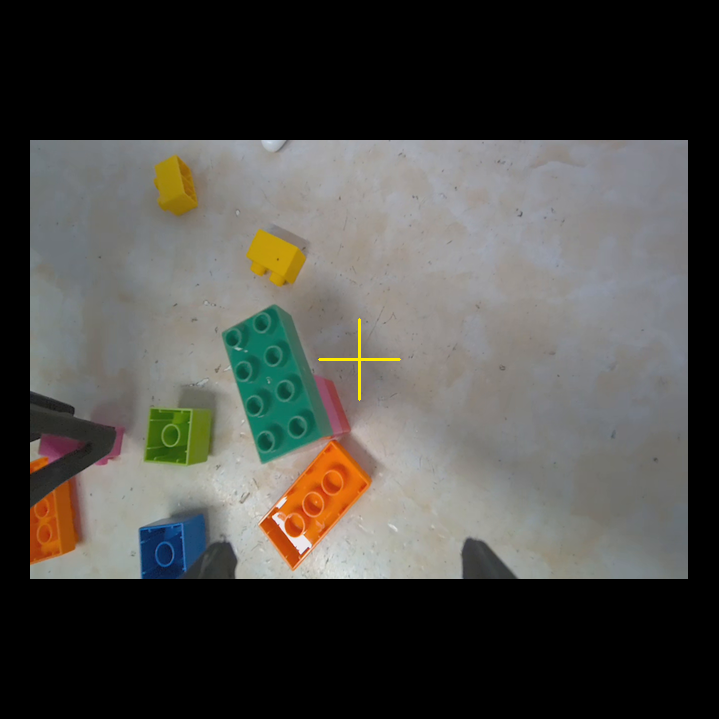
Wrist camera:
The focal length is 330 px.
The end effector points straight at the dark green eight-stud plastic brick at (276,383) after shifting 35 mm to the left and 9 mm up.
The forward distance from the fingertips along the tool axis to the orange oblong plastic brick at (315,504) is 74 mm.
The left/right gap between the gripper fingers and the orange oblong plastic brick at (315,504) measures 20 mm to the left.
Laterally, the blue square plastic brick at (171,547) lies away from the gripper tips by 105 mm to the left.
